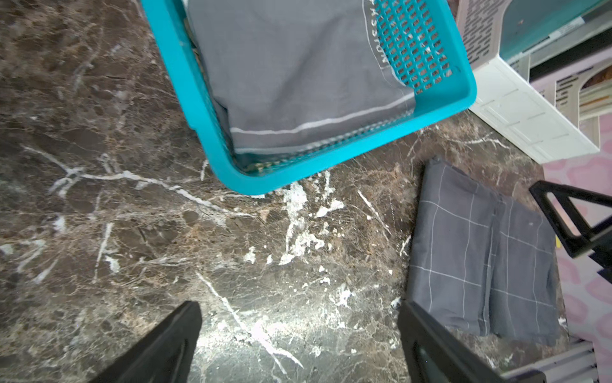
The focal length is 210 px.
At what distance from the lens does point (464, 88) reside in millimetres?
274

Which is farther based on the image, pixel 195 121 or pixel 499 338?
pixel 499 338

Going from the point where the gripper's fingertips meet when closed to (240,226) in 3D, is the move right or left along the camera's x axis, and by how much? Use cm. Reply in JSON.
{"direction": "left", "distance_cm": 7.3}

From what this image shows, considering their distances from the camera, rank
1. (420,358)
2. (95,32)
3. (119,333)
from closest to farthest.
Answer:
(420,358), (119,333), (95,32)

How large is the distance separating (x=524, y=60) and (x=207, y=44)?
1.686ft

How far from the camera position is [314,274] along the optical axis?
0.28 metres

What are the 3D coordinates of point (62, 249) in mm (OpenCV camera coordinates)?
(-226, 52, 203)

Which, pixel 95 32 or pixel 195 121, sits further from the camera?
pixel 95 32

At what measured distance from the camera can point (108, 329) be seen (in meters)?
0.21

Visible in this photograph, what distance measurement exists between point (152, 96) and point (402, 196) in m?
0.37

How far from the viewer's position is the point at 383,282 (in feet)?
1.04

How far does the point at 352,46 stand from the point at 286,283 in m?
0.29

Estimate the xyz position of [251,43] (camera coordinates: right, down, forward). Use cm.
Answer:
(-5.3, -15.0, 23.4)

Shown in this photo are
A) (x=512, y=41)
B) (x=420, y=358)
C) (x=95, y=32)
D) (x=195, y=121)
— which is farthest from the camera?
(x=512, y=41)

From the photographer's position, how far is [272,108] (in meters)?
0.23

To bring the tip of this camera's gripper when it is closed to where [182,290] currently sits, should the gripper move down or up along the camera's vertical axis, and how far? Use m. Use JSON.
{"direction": "down", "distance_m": 0.051}

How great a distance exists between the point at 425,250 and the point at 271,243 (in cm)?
24.3

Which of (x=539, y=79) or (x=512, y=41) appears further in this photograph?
(x=539, y=79)

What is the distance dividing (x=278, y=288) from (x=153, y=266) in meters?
0.14

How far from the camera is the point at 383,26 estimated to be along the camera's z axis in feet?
1.07

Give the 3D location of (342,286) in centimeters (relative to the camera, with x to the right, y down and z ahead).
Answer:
(5.7, 12.3, 29.3)

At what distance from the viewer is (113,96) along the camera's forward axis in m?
0.23

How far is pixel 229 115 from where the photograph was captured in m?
0.21

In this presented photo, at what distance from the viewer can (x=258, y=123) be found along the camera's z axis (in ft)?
0.72

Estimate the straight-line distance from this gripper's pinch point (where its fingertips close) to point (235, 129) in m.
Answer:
0.16

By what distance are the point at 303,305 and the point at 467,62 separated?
36.2 cm

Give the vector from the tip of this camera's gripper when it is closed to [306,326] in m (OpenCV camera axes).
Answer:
(0.007, 0.110, 0.174)
